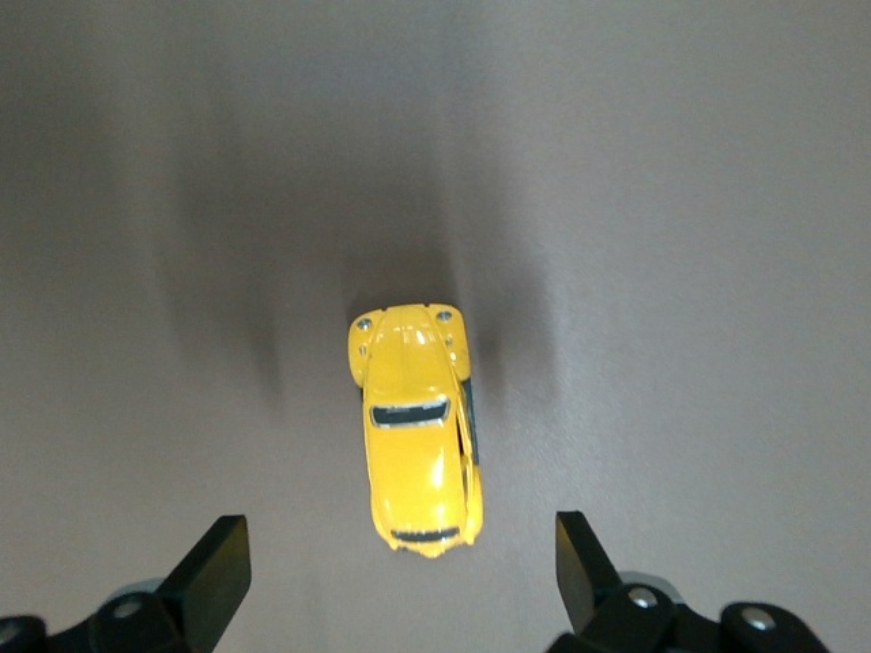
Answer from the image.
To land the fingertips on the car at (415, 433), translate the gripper 3 millimetres right, 25 millimetres up and 10 millimetres forward.
